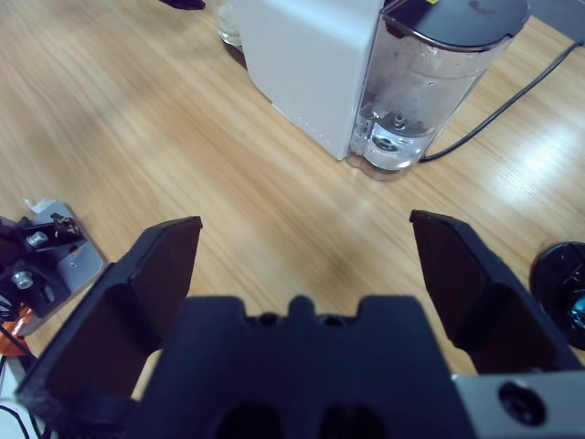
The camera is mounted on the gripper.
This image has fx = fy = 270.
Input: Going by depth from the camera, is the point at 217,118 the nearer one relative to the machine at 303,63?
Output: no
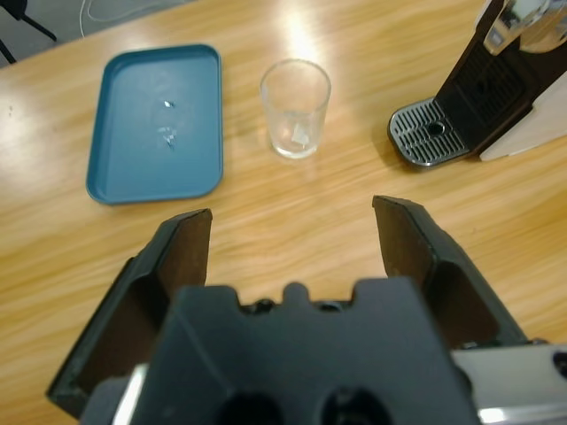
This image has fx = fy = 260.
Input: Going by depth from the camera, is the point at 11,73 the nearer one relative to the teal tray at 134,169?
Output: no
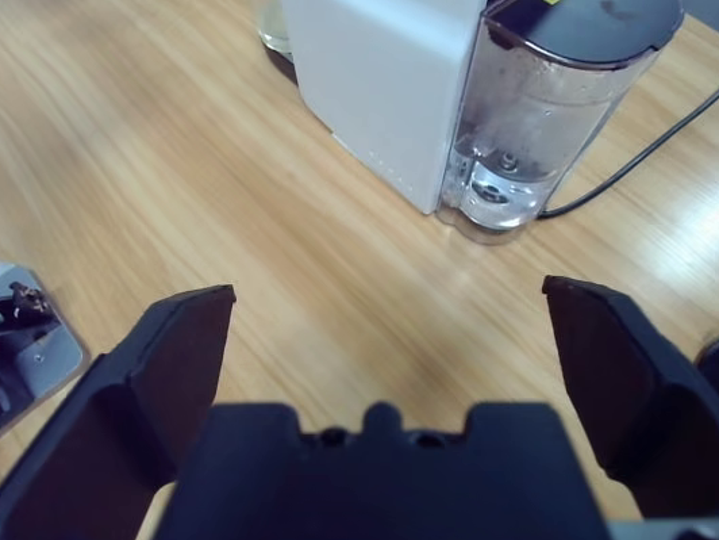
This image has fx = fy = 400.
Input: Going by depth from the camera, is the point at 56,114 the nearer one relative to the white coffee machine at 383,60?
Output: no
